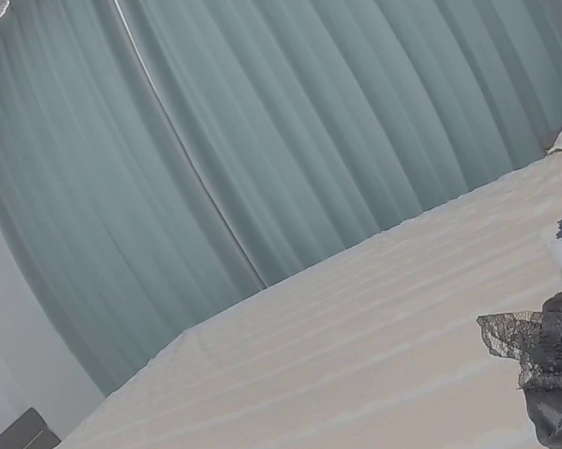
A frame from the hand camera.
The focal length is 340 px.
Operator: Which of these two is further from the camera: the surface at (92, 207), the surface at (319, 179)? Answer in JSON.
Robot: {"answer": "surface at (92, 207)"}
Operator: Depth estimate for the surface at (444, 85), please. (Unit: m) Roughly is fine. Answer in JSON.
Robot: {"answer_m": 1.2}
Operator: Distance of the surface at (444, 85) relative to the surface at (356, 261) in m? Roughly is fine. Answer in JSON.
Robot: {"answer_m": 0.9}
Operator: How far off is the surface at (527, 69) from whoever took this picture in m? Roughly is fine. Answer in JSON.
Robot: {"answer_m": 1.1}
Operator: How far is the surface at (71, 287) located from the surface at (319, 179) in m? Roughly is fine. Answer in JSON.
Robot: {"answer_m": 1.7}
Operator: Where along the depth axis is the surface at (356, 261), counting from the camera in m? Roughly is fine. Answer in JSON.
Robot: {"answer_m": 0.8}
